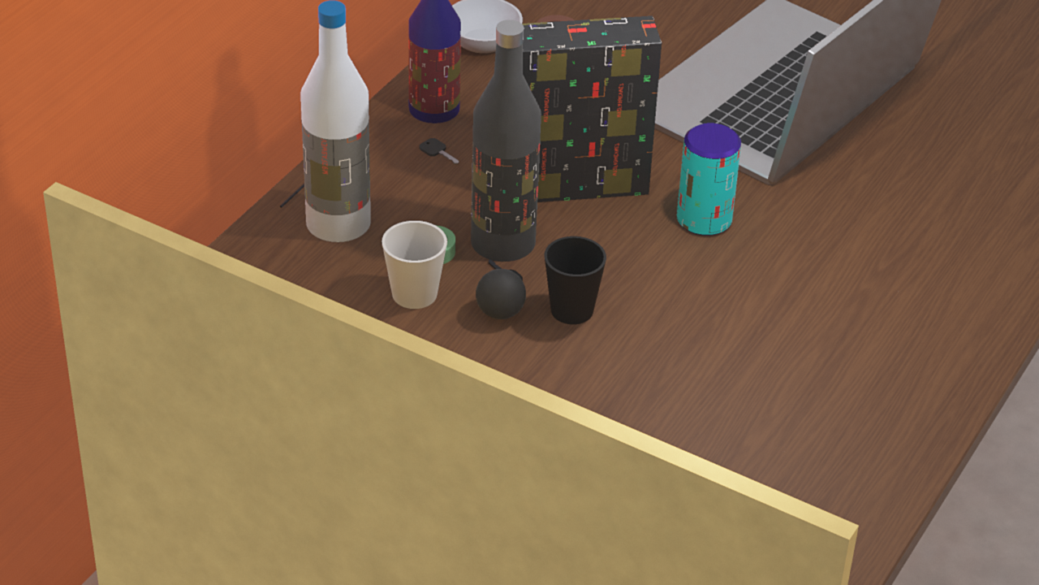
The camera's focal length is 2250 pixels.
<question>Tell me if the bowl at x=483, y=22 is beyond 500 centimetres from the camera. Answer yes or no.</question>
<answer>no</answer>
<question>Estimate the camera's range to the bottle at x=335, y=136. Spell it out.</question>
<answer>two hundred fifty-three centimetres</answer>
<question>Find the distance between the laptop at x=769, y=71 and the camera. Spell it out.</question>
<answer>two hundred eighty-nine centimetres</answer>
<question>how far the bottle at x=335, y=136 from the laptop at x=769, y=71
Spell it out.</question>
<answer>sixty-five centimetres</answer>
<question>Would you say the spot at pixel x=560, y=99 lies more than 130 centimetres from where the camera is? Answer yes or no.</question>
<answer>yes</answer>
<question>What is the distance between the camera and the spot at pixel x=810, y=472? Spell it out.</question>
<answer>two hundred thirty-seven centimetres</answer>
